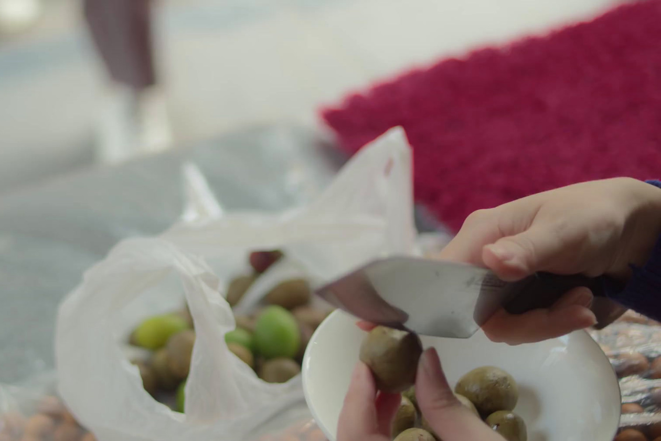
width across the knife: 0.04 metres.
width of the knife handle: 0.02 metres.
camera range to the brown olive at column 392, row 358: 0.70 metres.
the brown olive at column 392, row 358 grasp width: 0.04 metres.
